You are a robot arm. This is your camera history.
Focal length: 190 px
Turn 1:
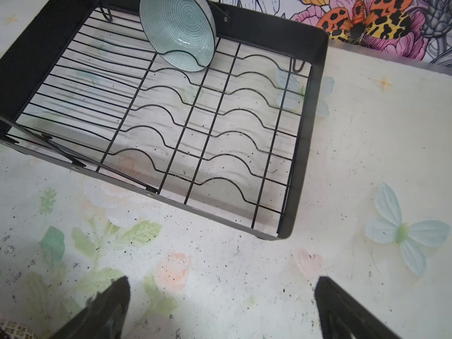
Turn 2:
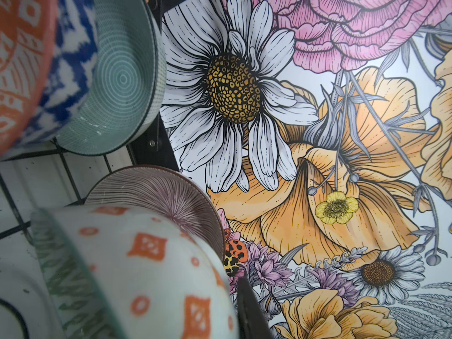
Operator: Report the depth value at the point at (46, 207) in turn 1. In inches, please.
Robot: 10.1 in
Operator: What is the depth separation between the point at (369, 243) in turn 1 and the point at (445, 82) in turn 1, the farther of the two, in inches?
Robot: 3.7 in
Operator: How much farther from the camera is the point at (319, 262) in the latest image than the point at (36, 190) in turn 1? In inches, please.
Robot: 3.6 in
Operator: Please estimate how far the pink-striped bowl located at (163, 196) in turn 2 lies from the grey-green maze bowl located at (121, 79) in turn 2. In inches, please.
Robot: 4.0 in
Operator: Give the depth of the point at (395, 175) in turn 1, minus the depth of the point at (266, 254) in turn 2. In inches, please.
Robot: -3.4 in
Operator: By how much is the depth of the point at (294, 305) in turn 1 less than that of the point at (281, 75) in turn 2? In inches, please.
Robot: 2.5 in
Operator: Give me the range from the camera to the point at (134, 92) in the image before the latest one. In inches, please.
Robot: 12.3 in
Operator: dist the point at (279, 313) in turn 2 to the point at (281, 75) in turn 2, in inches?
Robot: 17.4 in
